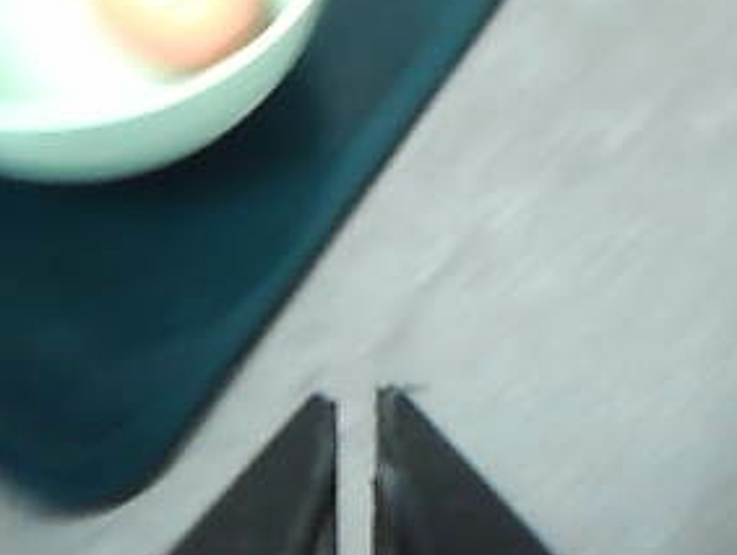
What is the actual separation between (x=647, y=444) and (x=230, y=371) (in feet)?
0.345

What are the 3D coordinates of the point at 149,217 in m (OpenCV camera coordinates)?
(-0.061, -0.017, 0.325)

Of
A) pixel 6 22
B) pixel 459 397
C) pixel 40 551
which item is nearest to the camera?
pixel 40 551

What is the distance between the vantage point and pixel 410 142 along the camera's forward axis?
0.342 meters

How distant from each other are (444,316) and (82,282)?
0.097 metres

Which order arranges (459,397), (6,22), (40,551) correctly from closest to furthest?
1. (40,551)
2. (459,397)
3. (6,22)

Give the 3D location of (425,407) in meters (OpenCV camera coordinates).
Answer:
(0.014, 0.032, 0.302)

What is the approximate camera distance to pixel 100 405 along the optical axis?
0.296m

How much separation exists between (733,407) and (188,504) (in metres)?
0.137

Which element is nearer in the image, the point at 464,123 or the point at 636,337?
the point at 636,337

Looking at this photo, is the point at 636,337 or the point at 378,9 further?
the point at 378,9

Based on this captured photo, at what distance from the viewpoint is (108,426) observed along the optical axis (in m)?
0.293

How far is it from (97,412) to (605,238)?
143mm

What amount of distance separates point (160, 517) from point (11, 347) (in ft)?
0.195

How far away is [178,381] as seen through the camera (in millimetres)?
298

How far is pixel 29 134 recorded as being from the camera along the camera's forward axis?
0.889 feet

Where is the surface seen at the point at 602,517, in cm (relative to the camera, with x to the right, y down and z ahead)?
(5.6, 5.6, 28.9)

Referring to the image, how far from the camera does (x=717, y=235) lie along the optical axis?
0.328 metres

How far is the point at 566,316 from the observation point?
31.5 centimetres

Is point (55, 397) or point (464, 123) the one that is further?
point (464, 123)

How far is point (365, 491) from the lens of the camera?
11.46 inches

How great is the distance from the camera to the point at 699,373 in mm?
307

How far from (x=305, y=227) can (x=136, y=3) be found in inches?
3.02
